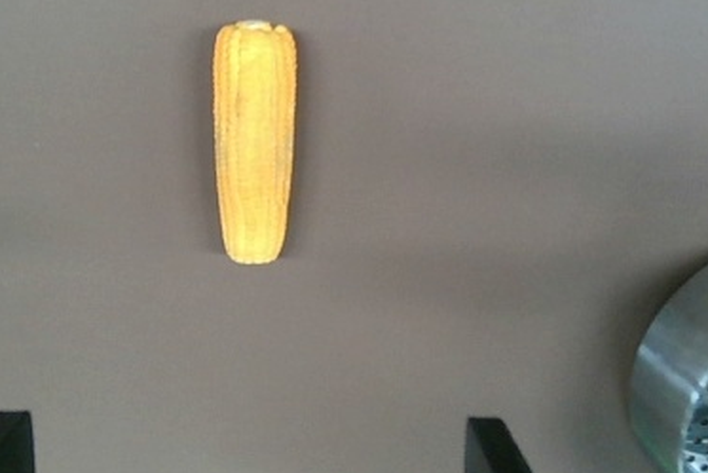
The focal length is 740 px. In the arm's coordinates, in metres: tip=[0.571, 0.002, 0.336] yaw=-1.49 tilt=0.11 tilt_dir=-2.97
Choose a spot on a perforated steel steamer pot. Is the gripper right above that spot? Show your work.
Perforated steel steamer pot: pixel (699, 375)
Spot straight below the gripper: (277, 154)
Gap right in the image ≈ 0.262 m
Gap up in the image ≈ -0.136 m
Image right, in the arm's axes = (cos(yaw), sin(yaw)) = (cos(-1.49), sin(-1.49)) = (0.081, -0.997)
Image up, in the arm's axes = (-sin(yaw), cos(yaw)) = (0.997, 0.081)
Move = gap right · image right + gap up · image up = 0.262 · (0.081, -0.997) + (-0.136) · (0.997, 0.081) = (-0.114, -0.272) m
New position = tip + move = (0.571, 0.002) + (-0.114, -0.272) = (0.457, -0.270) m
Length of the move = √((-0.114)² + (-0.272)²) = 0.295 m
Lined up (within 0.02 m)? 0.295 ≥ 0.02, so no
